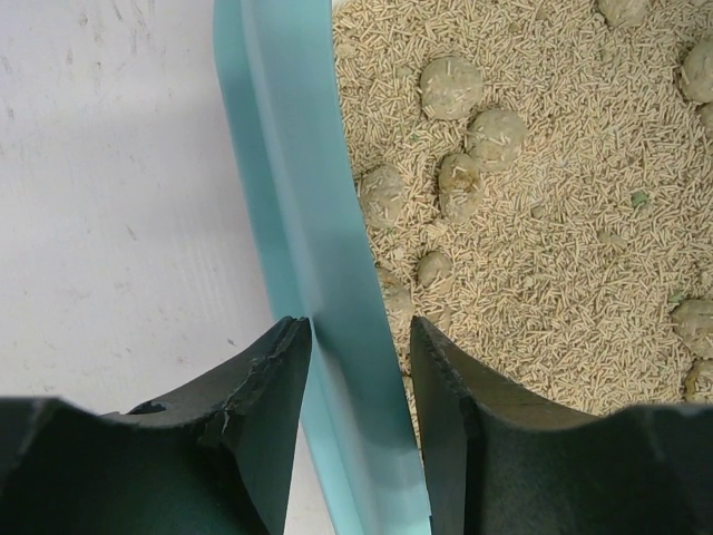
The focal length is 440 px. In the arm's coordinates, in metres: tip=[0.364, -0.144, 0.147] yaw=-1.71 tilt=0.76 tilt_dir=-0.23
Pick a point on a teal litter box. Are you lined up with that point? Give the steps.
Teal litter box: pixel (273, 44)
Spot straight below the gripper: (357, 324)
Gap right in the image ≈ -0.023 m
Gap up in the image ≈ 0.080 m
Image right, in the arm's axes = (cos(yaw), sin(yaw)) = (cos(-1.71), sin(-1.71)) = (-0.139, -0.990)
Image up, in the arm's axes = (-sin(yaw), cos(yaw)) = (0.990, -0.139)
Move = gap right * image right + gap up * image up = -0.023 * (-0.139, -0.990) + 0.080 * (0.990, -0.139) = (0.082, 0.012) m
New position = tip + move = (0.364, -0.144) + (0.082, 0.012) = (0.446, -0.132) m
Distance to move = sqrt(0.082^2 + 0.012^2) = 0.083 m
Lined up (within 0.02 m)? 0.083 >= 0.02, so no
